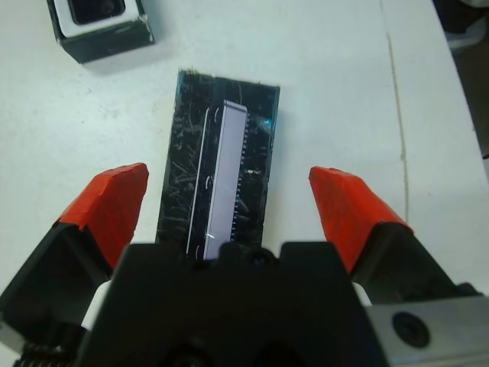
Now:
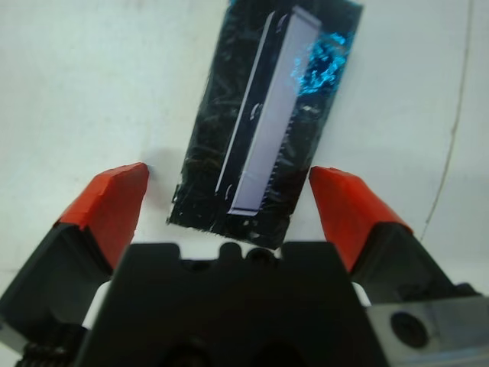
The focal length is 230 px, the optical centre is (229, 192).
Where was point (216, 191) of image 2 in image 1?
[187, 253]
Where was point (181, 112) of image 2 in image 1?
[157, 189]
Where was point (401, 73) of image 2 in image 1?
[336, 120]
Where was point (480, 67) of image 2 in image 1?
[414, 95]
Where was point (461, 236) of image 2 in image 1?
[447, 251]
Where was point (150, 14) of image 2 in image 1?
[123, 123]
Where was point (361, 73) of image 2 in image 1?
[300, 129]
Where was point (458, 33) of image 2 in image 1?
[383, 73]
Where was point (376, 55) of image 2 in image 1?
[309, 112]
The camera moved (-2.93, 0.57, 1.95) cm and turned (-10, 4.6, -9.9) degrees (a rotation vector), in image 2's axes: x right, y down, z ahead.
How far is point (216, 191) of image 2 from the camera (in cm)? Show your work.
In image 1: (187, 253)
Lens distortion: small
Without the rotation = (187, 253) rotated by (10, -4.6, 9.9) degrees = (163, 203)
Disparity in x = 163 - 216 = -53 px
Pixels from centre = 163 - 229 = -66 px
Depth = (focal length · move right - pixels from centre · move ahead) / disparity = (230 · (-2.93) - (-66) · 1.95) / (-53) = (-673.9 - (-128.7)) / (-53) = -545.2 / (-53) = 10.3 cm
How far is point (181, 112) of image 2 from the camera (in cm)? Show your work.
In image 1: (157, 189)
Lens distortion: small
Without the rotation = (157, 189) rotated by (10, -4.6, 9.9) degrees = (140, 133)
Disparity in x = 140 - 181 = -41 px
Pixels from centre = 140 - 229 = -89 px
Depth = (focal length · move right - pixels from centre · move ahead) / disparity = (230 · (-2.93) - (-89) · 1.95) / (-41) = (-673.9 - (-173.55)) / (-41) = -500.35 / (-41) = 12.2 cm
